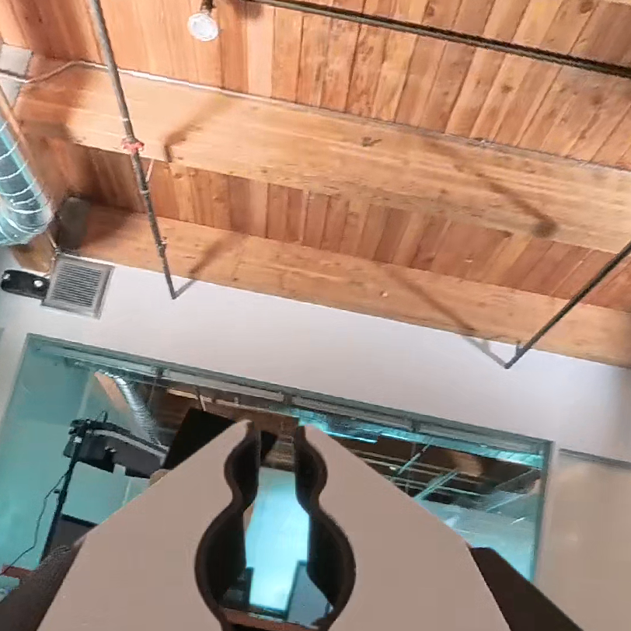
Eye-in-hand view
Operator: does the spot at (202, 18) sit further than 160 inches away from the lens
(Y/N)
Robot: N.
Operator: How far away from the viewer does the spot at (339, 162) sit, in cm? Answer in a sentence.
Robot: Looking through the camera, the spot at (339, 162) is about 353.5 centimeters away.
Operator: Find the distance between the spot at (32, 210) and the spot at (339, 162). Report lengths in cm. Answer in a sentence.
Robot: A straight line from the spot at (32, 210) to the spot at (339, 162) would be 161.7 centimeters long.
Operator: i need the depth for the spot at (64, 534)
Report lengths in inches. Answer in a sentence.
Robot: Relative to the camera, the spot at (64, 534) sits at a depth of 101.9 inches.
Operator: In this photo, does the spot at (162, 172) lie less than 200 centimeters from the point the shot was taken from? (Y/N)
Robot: N.
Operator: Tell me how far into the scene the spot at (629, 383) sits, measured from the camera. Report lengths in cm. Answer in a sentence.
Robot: The z-distance from the camera to the spot at (629, 383) is 459.3 centimeters.
